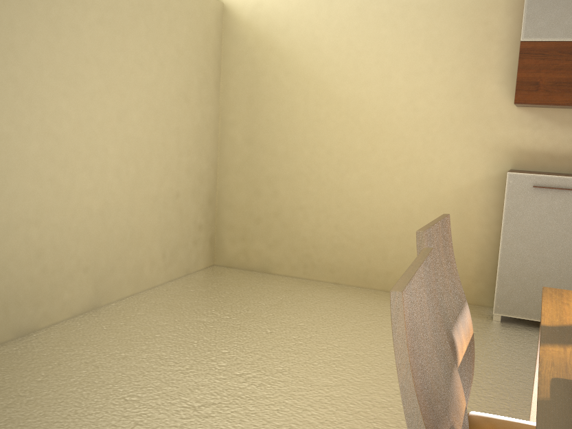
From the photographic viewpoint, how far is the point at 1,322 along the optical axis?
129 inches

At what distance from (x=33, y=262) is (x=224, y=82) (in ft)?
7.63

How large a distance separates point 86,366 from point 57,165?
118 cm

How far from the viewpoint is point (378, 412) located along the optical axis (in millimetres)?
2686

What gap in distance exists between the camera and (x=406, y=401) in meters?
0.84

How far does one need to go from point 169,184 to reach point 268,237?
0.97 metres

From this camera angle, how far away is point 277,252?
506 cm

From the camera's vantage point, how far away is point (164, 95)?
439 centimetres

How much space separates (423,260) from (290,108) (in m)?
3.95

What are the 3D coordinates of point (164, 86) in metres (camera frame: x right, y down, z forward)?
(-0.87, -0.91, 4.38)

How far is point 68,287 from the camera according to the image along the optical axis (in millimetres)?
3702

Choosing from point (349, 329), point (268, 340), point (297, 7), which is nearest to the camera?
point (268, 340)

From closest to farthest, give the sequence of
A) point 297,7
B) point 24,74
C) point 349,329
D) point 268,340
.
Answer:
1. point 24,74
2. point 268,340
3. point 349,329
4. point 297,7

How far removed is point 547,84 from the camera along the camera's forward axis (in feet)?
12.5

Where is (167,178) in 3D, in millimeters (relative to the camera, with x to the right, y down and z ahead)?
(-874, -265, 4538)

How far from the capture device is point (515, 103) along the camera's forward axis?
3.90 metres

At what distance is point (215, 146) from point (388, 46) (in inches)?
64.4

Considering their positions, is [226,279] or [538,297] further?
[226,279]

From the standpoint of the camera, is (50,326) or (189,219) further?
(189,219)

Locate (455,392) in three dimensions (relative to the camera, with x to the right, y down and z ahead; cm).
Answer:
(30, 32, 109)

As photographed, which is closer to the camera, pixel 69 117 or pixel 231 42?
pixel 69 117

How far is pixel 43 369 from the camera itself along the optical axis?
299cm

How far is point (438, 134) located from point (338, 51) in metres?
1.00
